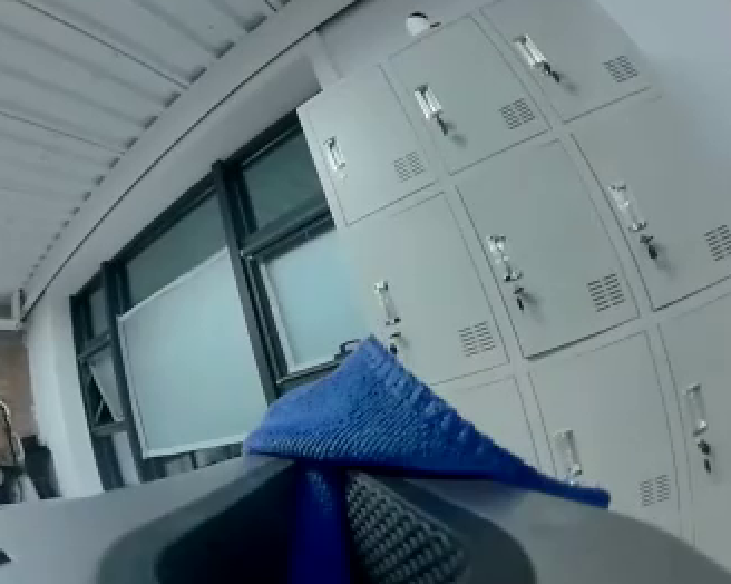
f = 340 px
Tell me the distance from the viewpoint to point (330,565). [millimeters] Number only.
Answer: 78
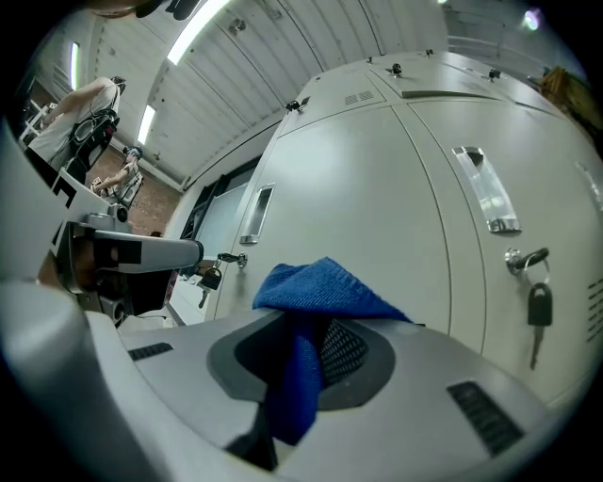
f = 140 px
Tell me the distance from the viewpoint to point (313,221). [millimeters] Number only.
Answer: 163
